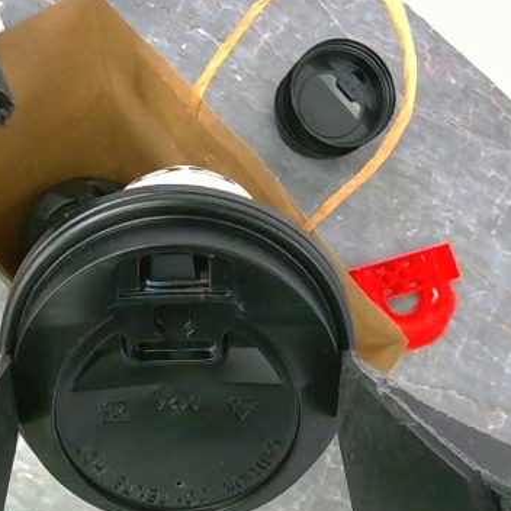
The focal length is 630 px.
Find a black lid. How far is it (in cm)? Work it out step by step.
Position in the image: (336, 96)
Endpoints: (289, 145), (377, 57)
Apparent size = sqrt((377 - 289)^2 + (145 - 57)^2) = 124 px
True size: about 10.4 cm
Depth = focal length * true size / apparent size = 630 * 10.4 / 124 = 52.8 cm
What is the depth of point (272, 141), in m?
0.57
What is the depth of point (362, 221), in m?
0.56
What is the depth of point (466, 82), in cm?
60.5
